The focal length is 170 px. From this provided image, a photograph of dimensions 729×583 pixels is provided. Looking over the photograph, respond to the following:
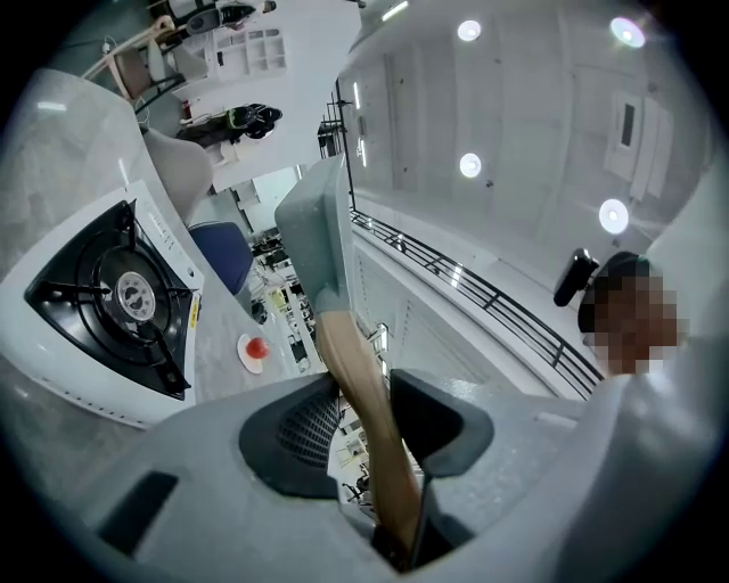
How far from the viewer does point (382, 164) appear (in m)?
6.41

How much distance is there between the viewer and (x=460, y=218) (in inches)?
181.91

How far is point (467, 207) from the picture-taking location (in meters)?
4.29

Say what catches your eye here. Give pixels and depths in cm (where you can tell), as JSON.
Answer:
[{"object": "pan", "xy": [314, 227]}, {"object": "handle", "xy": [366, 399], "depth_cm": 19.3}]

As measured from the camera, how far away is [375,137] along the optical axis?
583.7 cm

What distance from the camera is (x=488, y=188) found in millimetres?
3524

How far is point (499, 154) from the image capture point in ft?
9.27

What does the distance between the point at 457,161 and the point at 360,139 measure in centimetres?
503.1

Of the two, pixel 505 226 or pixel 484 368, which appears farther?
pixel 505 226

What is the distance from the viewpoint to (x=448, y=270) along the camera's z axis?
2.92m

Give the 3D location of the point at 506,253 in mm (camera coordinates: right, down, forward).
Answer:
(3644, -869, 3621)

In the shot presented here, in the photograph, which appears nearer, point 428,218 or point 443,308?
point 443,308

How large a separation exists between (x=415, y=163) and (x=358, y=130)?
11.676ft

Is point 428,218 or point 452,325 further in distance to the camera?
point 428,218

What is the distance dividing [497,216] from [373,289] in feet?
12.54

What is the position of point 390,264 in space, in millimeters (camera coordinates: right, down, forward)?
(431, -372, 2795)

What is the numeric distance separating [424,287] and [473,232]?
11.695 feet

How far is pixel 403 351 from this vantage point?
4.00 metres
